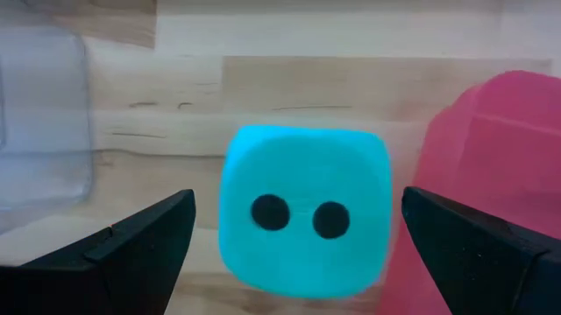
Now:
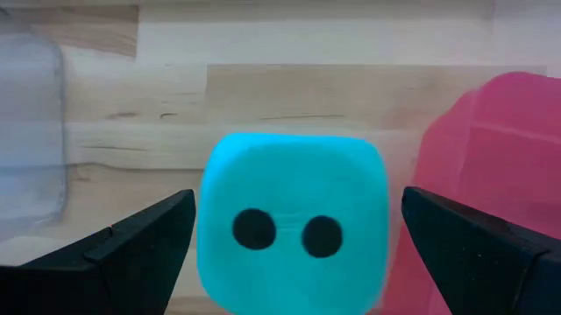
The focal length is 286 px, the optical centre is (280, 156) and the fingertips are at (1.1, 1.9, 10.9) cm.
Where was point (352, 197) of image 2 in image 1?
[358, 185]
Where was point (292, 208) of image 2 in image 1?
[304, 194]
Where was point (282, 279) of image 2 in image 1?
[295, 257]
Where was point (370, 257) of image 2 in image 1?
[373, 239]
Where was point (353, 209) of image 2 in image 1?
[359, 196]
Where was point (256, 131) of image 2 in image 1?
[269, 120]
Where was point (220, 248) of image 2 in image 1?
[240, 229]
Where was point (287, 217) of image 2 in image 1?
[299, 202]
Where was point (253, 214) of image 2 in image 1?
[269, 199]
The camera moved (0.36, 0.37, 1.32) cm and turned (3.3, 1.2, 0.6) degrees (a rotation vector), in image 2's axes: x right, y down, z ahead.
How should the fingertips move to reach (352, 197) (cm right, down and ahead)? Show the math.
Match in image 1: (358, 185)
Lens distortion: small
With the camera's turn undone = (358, 185) rotated by (-3.3, -1.2, -0.6) degrees = (353, 201)
Parallax in y = 201 - 197 = 4 px, too small to triangulate
Estimated depth: about 11.5 cm
Right of the camera = (x - centre x) * depth / focal length = (352 - 280) * 11.5 / 286 = 2.9 cm
Down from the camera = (y - centre y) * depth / focal length = (197 - 156) * 11.5 / 286 = 1.6 cm
From the fingertips = (right, down, depth) - fingertips = (2.9, 1.6, 11.5) - (1.1, 1.9, 10.9) = (1.8, -0.3, 0.6) cm
Would the fingertips close on that exact spot? maybe
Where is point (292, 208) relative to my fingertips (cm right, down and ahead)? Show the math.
Match in image 1: (304, 194)
Lens distortion: small
With the camera's turn undone = (304, 194) rotated by (-3.3, -1.2, -0.6) degrees = (299, 211)
Parallax in x = 299 - 292 = 7 px, too small to triangulate
Estimated depth: about 11.6 cm
Right of the camera = (x - centre x) * depth / focal length = (292 - 280) * 11.6 / 286 = 0.5 cm
Down from the camera = (y - centre y) * depth / focal length = (208 - 156) * 11.6 / 286 = 2.1 cm
From the fingertips = (right, down, depth) - fingertips = (0.5, 2.1, 11.6) - (1.1, 1.9, 10.9) = (-0.6, 0.2, 0.7) cm
Would the fingertips close on that exact spot? maybe
